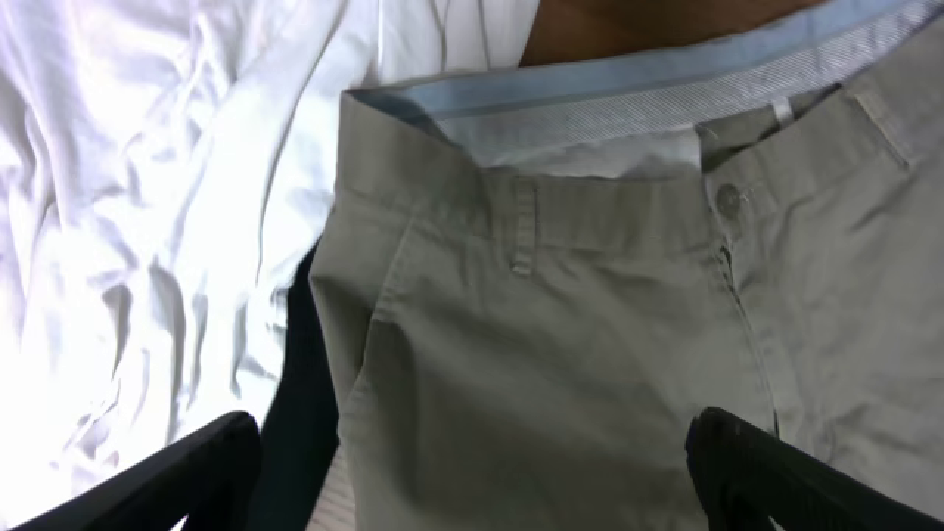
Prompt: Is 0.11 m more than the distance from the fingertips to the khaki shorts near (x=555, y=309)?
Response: No.

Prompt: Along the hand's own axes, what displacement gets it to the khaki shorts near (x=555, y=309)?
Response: Right: 0.042 m, then down: 0.058 m, then forward: 0.144 m.

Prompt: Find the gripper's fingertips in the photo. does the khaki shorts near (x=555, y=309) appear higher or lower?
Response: Higher.

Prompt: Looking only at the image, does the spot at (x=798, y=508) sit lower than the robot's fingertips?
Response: Yes.

